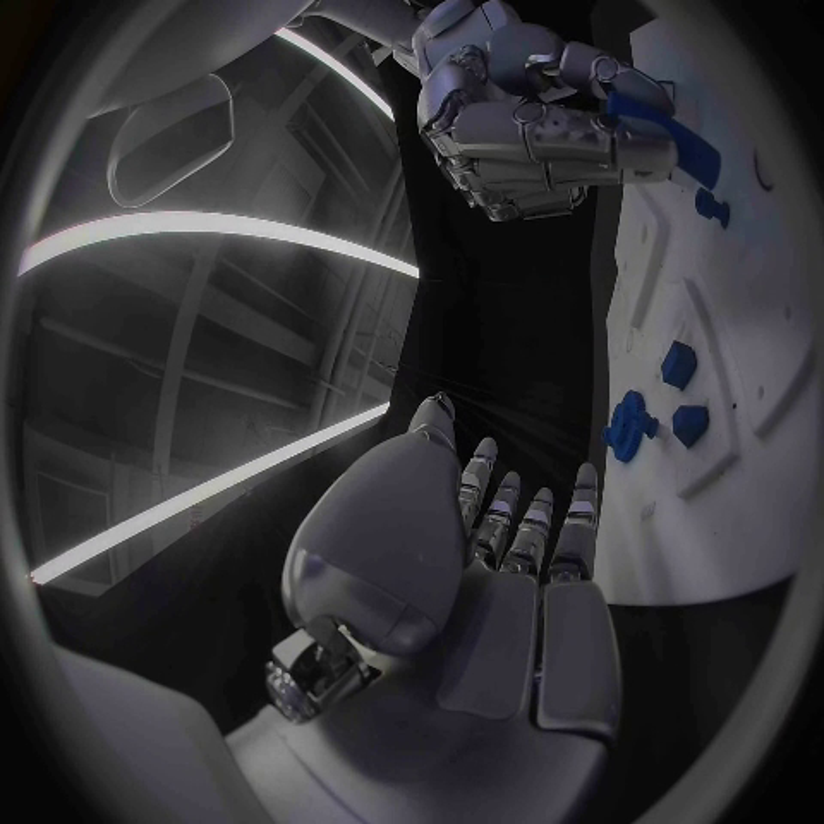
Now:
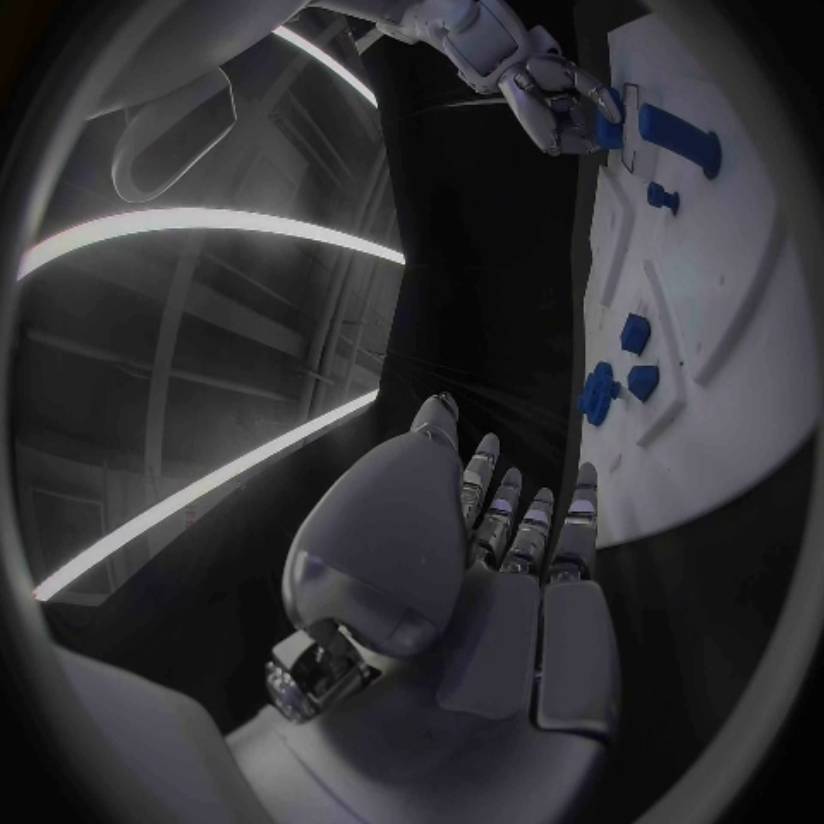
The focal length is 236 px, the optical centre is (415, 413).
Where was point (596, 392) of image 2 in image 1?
[627, 426]
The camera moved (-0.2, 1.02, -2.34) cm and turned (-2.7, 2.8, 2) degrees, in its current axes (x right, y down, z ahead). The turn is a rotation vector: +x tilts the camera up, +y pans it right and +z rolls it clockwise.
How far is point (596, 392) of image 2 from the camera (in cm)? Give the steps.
In image 1: (627, 426)
Lens distortion: too large to triangulate
Estimated depth ≈ 17.0 cm
